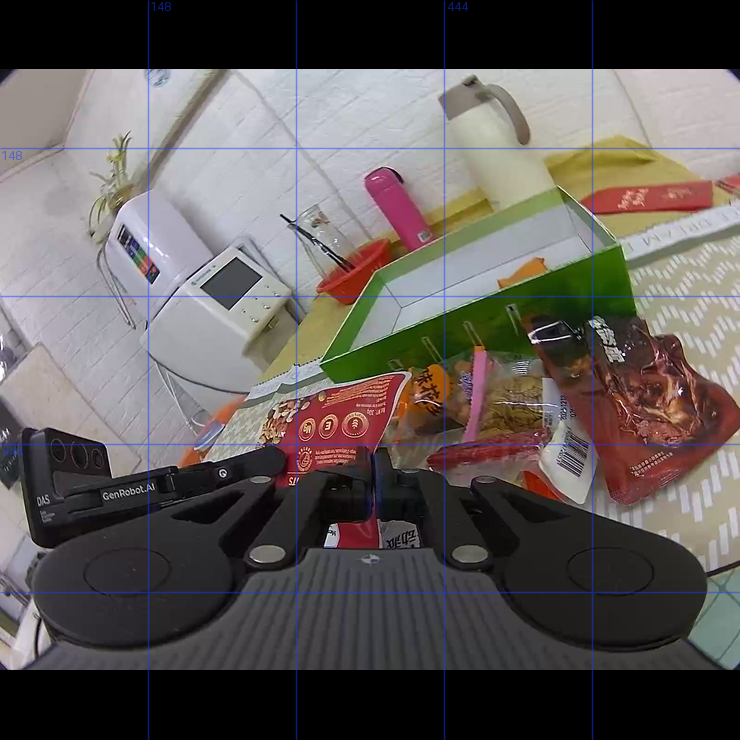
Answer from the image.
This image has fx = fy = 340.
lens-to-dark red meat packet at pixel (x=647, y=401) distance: 13.9 cm
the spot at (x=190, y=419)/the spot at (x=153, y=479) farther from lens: the spot at (x=190, y=419)
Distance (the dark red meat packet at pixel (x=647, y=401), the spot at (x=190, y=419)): 122.2 cm
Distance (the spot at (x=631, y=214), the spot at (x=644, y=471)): 36.8 cm
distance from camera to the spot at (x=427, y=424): 25.4 cm
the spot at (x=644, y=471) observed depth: 11.7 cm
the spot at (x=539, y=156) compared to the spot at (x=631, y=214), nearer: the spot at (x=631, y=214)
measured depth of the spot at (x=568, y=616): 3.6 cm
